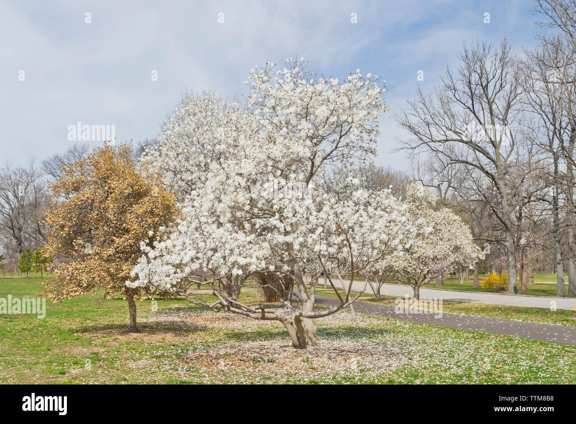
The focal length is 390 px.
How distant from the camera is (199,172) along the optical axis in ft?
57.7

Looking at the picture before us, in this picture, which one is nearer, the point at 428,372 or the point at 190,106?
the point at 428,372

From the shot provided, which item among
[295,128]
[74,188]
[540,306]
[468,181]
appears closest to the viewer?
[295,128]

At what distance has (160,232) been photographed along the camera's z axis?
467 inches

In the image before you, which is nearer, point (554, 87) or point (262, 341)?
point (262, 341)

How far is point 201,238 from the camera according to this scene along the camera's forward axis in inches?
373

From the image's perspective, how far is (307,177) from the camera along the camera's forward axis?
11.8 metres

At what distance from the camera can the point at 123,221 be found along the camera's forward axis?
518 inches

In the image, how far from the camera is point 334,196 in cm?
1123

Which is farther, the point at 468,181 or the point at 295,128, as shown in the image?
the point at 468,181

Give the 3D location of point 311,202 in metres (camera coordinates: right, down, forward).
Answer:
(0.54, -0.22, 9.02)

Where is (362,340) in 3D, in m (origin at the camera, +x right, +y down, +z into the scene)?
(2.38, 4.12, 12.59)

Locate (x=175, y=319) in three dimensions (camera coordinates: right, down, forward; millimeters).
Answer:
(-5143, 4920, 18000)

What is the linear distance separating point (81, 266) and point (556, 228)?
58.1 ft

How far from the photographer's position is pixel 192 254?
8.81m

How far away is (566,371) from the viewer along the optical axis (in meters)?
8.40

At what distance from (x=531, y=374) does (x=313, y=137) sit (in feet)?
25.1

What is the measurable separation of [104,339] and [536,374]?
39.5ft

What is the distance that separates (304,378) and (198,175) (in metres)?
11.6

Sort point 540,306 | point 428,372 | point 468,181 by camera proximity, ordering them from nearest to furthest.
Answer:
1. point 428,372
2. point 540,306
3. point 468,181

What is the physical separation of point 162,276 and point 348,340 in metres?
6.54
